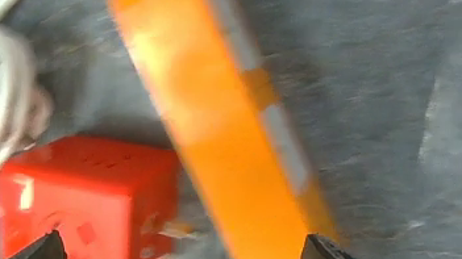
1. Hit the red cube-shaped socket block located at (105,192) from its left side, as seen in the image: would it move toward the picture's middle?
yes
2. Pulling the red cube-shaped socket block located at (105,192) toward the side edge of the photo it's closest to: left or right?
left
